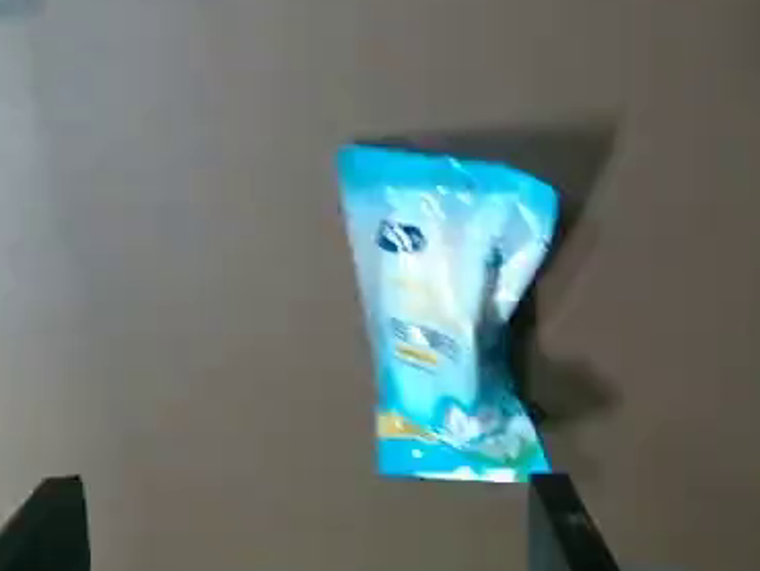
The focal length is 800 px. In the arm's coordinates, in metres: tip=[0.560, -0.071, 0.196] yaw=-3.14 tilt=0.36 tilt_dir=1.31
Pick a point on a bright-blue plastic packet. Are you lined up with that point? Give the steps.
Bright-blue plastic packet: at (447, 231)
Going straight down, the gripper lands at: (382, 124)
Gap right in the image ≈ 0.029 m
Gap up in the image ≈ -0.043 m
Image right, in the arm's axes = (cos(yaw), sin(yaw)) = (cos(-3.14), sin(-3.14)) = (-1.000, -0.002)
Image up, in the arm's axes = (-sin(yaw), cos(yaw)) = (0.002, -1.000)
Move = gap right × image right + gap up × image up = 0.029 × (-1.000, -0.002) + (-0.043) × (0.002, -1.000) = (-0.029, 0.043) m
Goal = tip + move = (0.560, -0.071) + (-0.029, 0.043) = (0.531, -0.028) m
Distance to move = √((-0.029)² + 0.043²) = 0.052 m
Lined up (within 0.02 m)? 0.052 ≥ 0.02, so no
